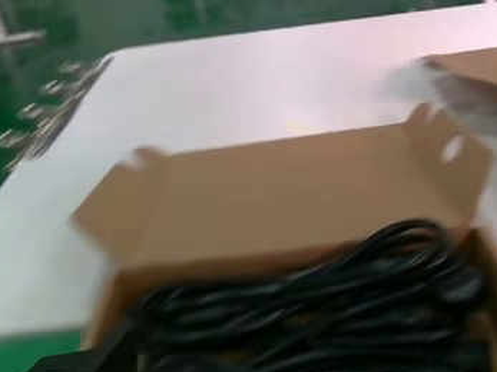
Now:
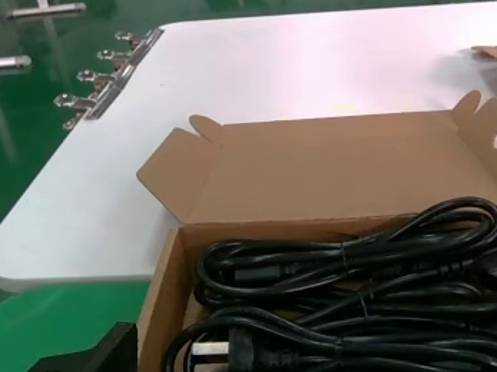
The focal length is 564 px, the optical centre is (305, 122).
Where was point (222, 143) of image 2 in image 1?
[168, 175]
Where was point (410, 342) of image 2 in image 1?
out of view
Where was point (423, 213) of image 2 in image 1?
[368, 240]
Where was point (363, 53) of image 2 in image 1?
[315, 70]
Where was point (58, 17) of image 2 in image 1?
[16, 47]
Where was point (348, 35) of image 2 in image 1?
[300, 51]
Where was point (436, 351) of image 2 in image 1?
out of view
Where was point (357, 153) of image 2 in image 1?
[307, 176]
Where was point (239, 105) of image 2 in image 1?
[189, 132]
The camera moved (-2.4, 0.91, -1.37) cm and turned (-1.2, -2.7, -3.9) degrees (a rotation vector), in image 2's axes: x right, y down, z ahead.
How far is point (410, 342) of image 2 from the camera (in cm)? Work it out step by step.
In image 1: out of view, so can't triangulate
Depth by eye ≈ 30.5 cm
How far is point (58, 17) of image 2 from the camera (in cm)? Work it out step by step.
In image 1: (16, 47)
Lens distortion: small
Corrected for the turn = (16, 47) rotated by (1.2, 2.7, 3.9) degrees = (54, 19)
Disparity in x = 54 - 58 = -4 px, too small to triangulate
Depth by eye ≈ 348.7 cm
